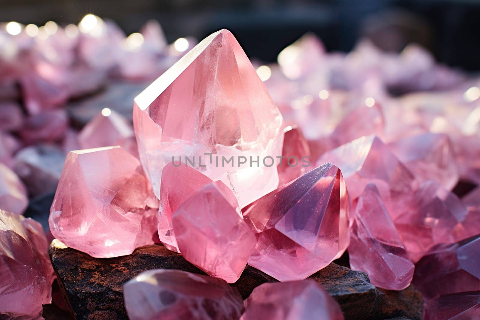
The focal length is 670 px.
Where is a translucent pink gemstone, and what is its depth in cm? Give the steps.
Pixel: (211, 119)
Opposite edges: (166, 71), (274, 186)
Apparent span = √((274 - 166)² + (186 - 71)²) = 158 px
Physical span ≈ 5.9 cm
Distance from the camera = focal length · physical span / apparent span = 670 · 5.9 / 158 = 25.0 cm
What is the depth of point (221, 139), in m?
0.247
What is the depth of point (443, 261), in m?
0.278
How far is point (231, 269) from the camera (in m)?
0.238
